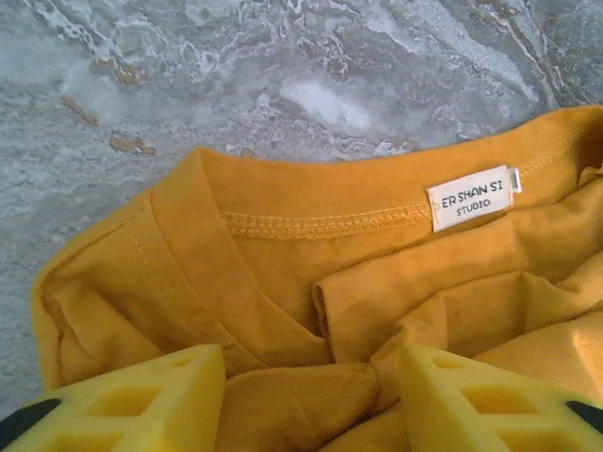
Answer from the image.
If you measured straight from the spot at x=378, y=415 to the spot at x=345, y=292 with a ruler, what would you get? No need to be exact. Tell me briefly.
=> approx 4 cm
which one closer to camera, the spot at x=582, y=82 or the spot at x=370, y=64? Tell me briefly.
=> The spot at x=370, y=64 is nearer the lens.
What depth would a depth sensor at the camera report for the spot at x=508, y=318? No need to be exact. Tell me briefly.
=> Depth: 13 cm.
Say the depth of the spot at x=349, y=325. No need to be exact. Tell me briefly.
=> 11 cm.
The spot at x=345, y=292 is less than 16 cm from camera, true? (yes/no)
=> Yes
